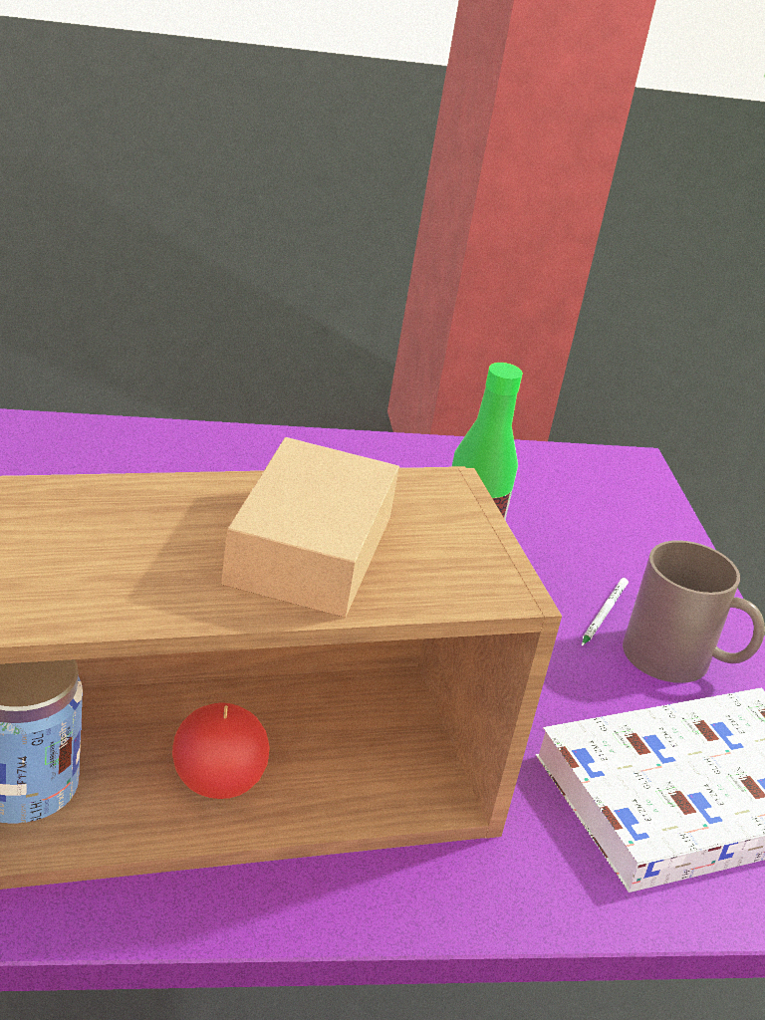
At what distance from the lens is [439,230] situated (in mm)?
2669

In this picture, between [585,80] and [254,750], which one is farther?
[585,80]

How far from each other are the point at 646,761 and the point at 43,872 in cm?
48.3

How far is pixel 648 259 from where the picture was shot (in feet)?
13.383

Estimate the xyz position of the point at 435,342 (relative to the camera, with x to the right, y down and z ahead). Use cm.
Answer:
(10.0, -31.6, 265.7)

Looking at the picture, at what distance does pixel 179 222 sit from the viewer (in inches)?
149.31

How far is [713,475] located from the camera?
10.060ft

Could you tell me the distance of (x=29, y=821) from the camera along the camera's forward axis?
1.012m

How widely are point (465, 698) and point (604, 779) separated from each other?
0.127 meters

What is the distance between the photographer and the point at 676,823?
109.3 centimetres

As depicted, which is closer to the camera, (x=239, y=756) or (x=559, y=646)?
(x=239, y=756)

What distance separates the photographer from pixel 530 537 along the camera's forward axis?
1.460 m

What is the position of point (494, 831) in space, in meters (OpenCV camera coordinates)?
(0.087, 0.248, 1.090)

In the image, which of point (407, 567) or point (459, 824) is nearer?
point (407, 567)

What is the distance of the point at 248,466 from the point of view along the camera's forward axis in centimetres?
149.3

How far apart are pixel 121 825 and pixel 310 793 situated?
147mm

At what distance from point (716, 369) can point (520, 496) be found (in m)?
2.141
